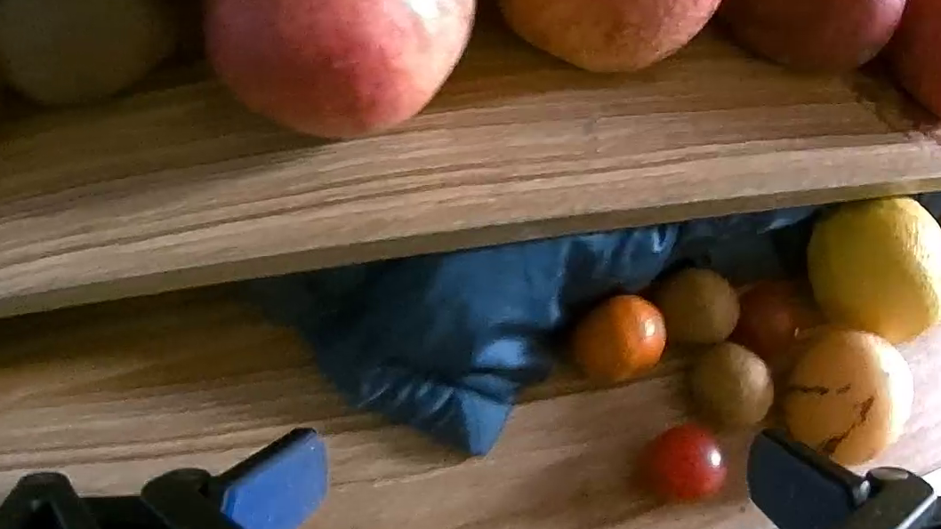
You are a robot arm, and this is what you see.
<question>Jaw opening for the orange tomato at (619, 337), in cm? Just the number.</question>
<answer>3</answer>
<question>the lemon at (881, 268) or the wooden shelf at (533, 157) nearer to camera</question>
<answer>wooden shelf</answer>
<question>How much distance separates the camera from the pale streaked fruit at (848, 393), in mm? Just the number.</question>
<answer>187</answer>
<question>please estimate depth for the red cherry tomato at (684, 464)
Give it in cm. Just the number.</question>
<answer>19</answer>
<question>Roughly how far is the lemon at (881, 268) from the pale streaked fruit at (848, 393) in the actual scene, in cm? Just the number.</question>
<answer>5</answer>
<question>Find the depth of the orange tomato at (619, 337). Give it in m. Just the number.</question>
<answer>0.20</answer>
